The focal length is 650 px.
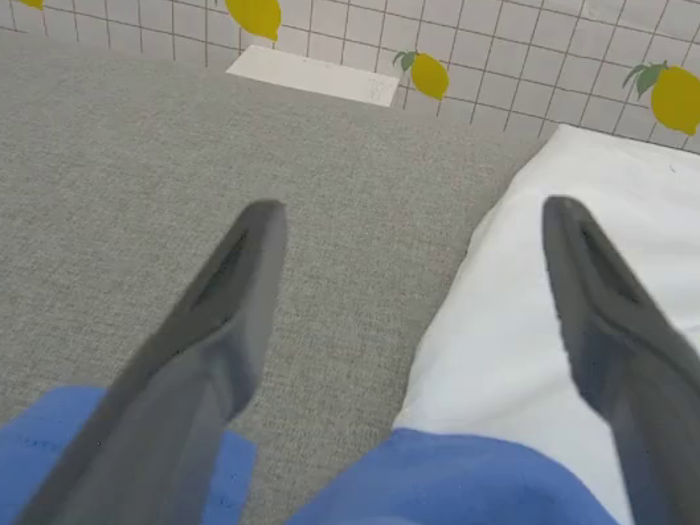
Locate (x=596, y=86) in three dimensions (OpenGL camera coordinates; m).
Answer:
(0.327, 0.233, -0.818)

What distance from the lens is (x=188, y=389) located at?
0.080 metres

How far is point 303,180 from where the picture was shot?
0.980 ft

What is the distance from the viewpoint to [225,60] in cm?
90.1

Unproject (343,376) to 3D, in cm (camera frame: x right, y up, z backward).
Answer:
(-0.2, -3.6, -21.9)

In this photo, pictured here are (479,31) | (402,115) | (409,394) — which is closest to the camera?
(409,394)

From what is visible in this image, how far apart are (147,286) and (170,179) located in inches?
2.62

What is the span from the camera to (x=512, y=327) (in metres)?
0.230

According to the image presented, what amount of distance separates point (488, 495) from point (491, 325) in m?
0.067

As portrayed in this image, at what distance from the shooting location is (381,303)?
0.801ft

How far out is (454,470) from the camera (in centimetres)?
17.6

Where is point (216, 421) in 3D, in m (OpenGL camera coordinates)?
(-0.016, -0.019, -0.084)

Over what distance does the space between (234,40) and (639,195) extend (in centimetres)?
70.8

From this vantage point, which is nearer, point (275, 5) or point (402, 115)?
point (402, 115)

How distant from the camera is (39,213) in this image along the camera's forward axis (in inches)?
10.39

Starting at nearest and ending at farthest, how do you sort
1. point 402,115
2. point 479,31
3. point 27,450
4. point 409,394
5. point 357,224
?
point 27,450
point 409,394
point 357,224
point 402,115
point 479,31

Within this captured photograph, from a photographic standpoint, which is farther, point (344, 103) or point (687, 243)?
point (344, 103)

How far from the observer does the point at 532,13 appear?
0.771m

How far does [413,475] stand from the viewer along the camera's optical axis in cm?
17.7

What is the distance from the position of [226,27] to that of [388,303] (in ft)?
2.406

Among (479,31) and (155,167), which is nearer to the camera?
(155,167)

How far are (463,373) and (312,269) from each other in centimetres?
7.4
